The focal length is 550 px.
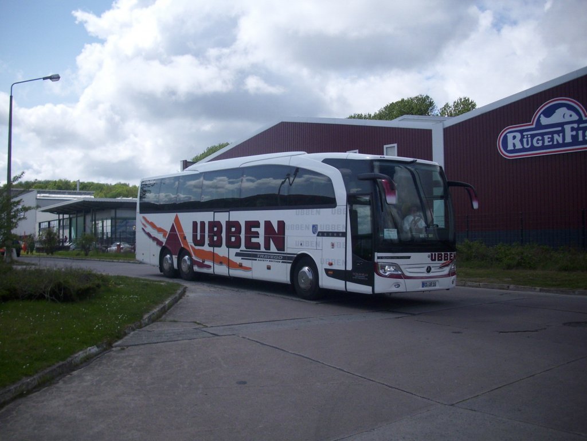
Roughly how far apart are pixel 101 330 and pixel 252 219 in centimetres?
751

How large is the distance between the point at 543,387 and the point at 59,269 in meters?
10.3

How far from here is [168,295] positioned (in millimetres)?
13531

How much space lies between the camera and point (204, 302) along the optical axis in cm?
1348

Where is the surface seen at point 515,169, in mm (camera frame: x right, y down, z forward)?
(9891, -2284, 24703)

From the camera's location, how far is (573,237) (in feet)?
73.9

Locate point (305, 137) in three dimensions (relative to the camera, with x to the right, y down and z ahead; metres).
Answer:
(0.71, -5.03, 33.72)

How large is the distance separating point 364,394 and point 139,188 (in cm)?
1723

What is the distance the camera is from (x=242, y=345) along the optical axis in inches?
340

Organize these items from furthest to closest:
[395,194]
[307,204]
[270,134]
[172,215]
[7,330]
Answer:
1. [270,134]
2. [172,215]
3. [307,204]
4. [395,194]
5. [7,330]

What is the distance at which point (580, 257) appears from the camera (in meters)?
20.0

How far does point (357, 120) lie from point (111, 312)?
76.0ft

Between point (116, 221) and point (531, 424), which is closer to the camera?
point (531, 424)

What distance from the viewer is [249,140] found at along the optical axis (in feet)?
128

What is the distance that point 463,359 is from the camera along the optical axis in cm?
763

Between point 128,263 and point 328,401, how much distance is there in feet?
94.3

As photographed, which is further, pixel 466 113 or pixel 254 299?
pixel 466 113

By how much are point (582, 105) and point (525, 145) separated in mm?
2737

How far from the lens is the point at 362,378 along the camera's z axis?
6.77 m

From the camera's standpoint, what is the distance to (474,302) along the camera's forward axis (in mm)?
13641

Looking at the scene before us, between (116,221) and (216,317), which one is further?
(116,221)

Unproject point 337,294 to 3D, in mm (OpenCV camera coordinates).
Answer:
(1212, 2035, 15328)

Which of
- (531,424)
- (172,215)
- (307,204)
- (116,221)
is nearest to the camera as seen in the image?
(531,424)
